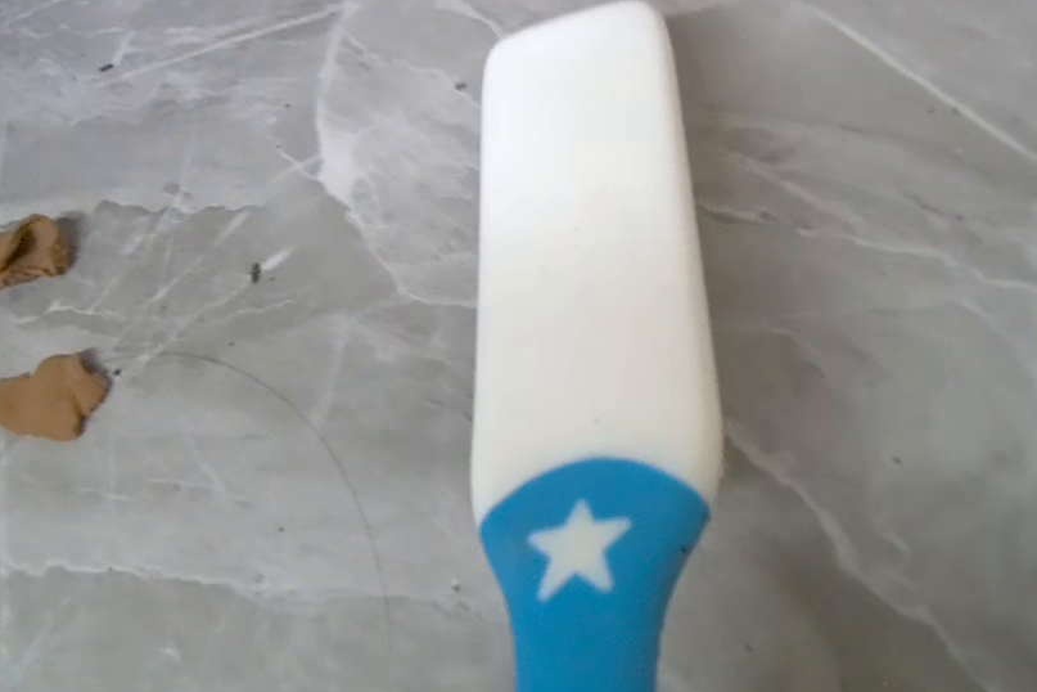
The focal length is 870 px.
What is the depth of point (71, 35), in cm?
23.7
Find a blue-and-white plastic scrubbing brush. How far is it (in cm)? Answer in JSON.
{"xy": [595, 261], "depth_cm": 12.5}
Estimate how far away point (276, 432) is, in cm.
17.6
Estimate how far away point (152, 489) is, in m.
0.180
